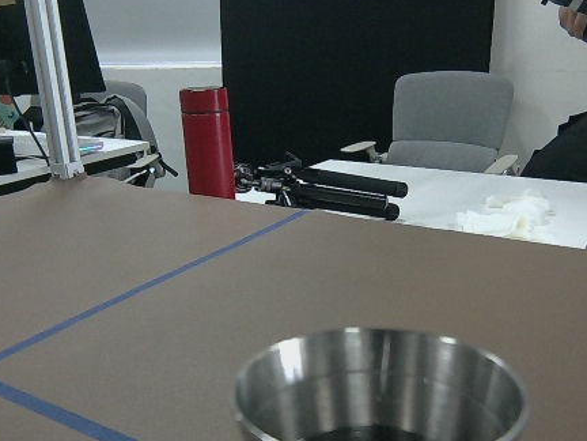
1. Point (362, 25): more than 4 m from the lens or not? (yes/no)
No.
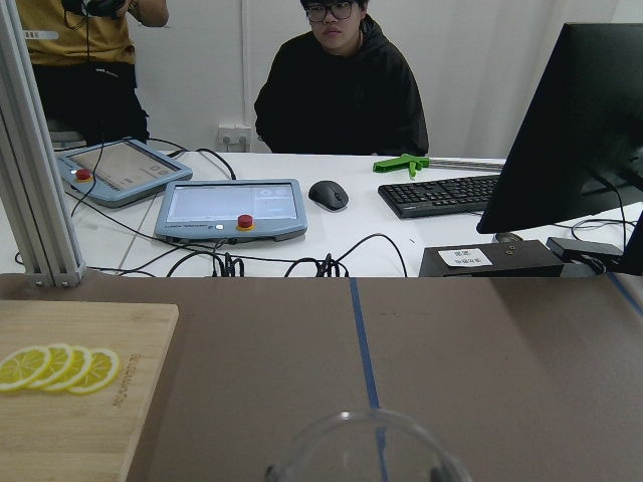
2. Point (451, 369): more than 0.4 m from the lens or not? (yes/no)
Yes.
